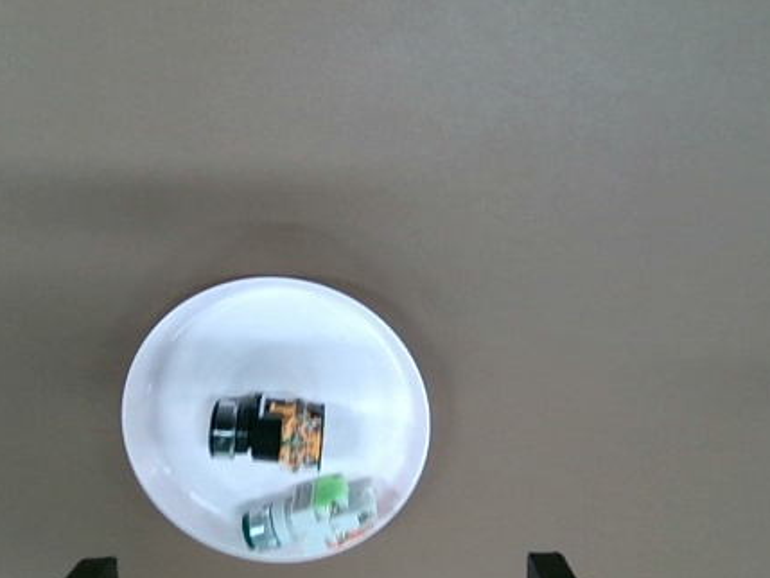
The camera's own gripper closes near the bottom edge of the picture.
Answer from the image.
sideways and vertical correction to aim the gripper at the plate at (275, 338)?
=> 4.2 centimeters left and 1.6 centimeters up
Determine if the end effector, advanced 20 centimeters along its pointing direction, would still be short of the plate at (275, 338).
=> yes
